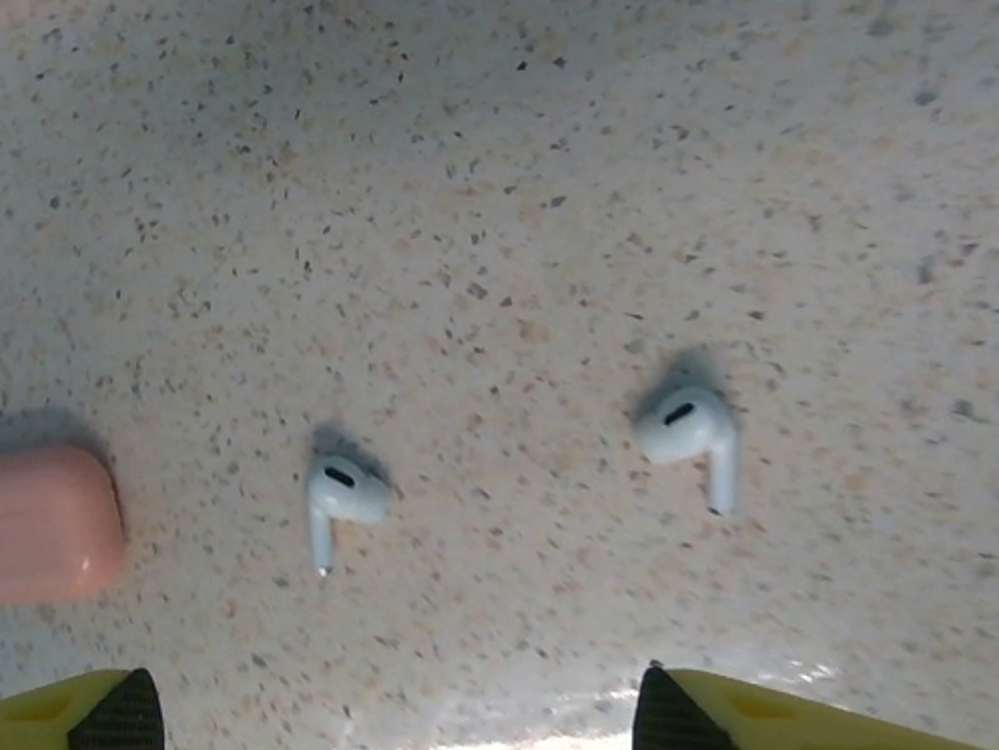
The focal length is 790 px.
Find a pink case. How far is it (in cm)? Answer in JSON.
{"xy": [27, 530], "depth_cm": 21.7}
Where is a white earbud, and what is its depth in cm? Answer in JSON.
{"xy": [691, 422], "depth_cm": 17.3}
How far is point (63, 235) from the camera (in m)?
0.220
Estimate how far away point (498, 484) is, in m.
0.202
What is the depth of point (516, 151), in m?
0.186
